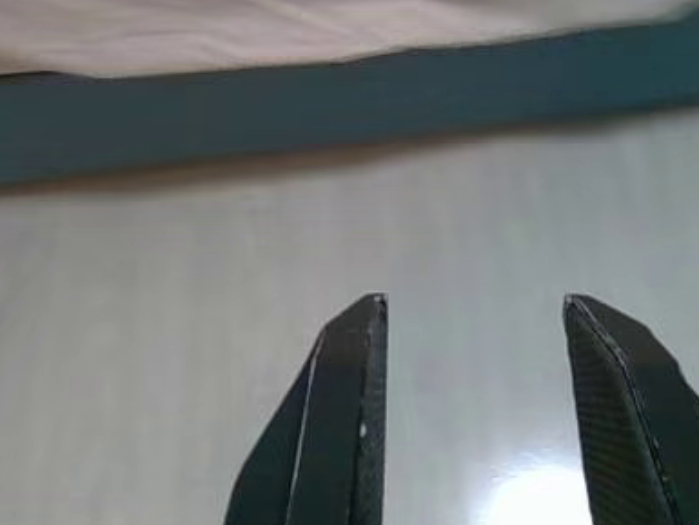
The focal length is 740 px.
[request] Camera-to-spot at (418, 515) range? In m, please. Digits only.
[reply] 0.693
[request] Which sits further from the lens, the spot at (93, 367) or the spot at (226, 42)?
[reply] spot at (93, 367)
[request] For the spot at (503, 367) and the spot at (576, 120), which is farther from the camera?
[reply] spot at (576, 120)
[request] Estimate the distance that separates the spot at (338, 344) and the spot at (226, 42). In m, please. Digits only.
[reply] 0.637
